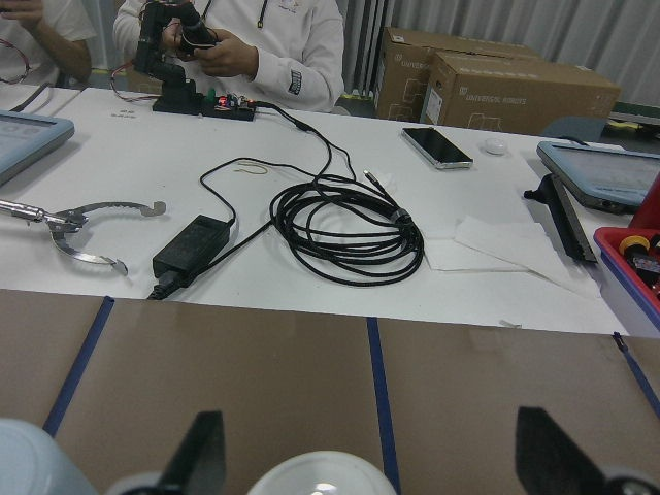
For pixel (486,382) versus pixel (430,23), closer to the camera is pixel (486,382).
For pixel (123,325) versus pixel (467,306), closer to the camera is pixel (123,325).
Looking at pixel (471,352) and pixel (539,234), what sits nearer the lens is pixel (471,352).
